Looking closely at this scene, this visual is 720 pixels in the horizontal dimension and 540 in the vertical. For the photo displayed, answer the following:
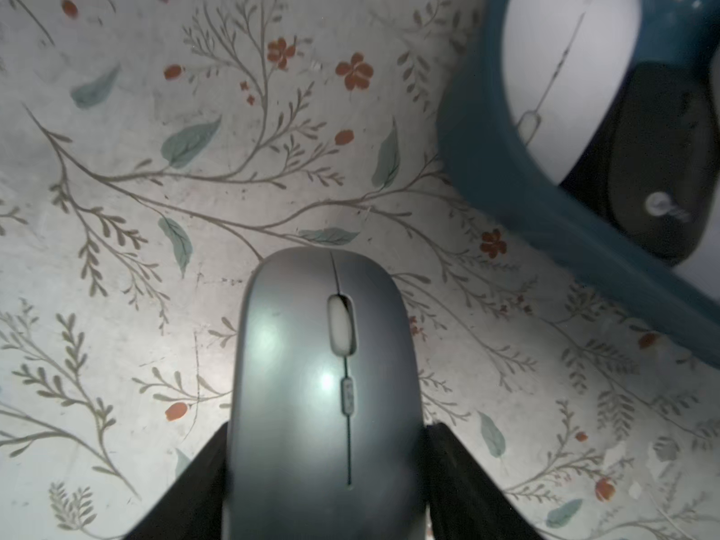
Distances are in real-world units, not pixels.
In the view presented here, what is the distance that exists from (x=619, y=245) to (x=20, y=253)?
23.1 centimetres

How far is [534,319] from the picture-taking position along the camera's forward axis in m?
0.166

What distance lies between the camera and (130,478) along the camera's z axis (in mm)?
140

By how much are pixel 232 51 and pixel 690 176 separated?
0.205m

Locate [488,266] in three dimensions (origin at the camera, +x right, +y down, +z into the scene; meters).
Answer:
(0.065, -0.002, 0.161)

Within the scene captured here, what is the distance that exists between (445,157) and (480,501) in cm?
12.2

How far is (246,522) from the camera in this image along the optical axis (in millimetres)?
69

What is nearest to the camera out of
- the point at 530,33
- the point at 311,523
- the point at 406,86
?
the point at 311,523

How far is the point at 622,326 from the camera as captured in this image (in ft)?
0.573

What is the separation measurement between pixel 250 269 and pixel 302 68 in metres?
0.091

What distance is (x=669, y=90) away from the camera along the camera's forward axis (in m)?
0.141

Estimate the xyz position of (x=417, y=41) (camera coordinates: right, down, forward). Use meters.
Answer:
(0.027, -0.103, 0.147)

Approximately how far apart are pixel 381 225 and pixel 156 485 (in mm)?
160

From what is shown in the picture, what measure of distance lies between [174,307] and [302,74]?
0.390ft

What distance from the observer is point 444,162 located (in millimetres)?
146

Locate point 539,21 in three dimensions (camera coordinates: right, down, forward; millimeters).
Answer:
(69, -90, 122)

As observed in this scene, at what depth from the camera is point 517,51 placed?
0.406 feet

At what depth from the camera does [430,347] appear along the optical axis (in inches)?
6.25

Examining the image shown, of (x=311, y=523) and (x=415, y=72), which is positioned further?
(x=415, y=72)

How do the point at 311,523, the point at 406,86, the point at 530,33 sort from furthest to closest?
the point at 406,86 → the point at 530,33 → the point at 311,523

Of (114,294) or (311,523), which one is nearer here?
(311,523)

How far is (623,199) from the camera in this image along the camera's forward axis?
0.439 ft
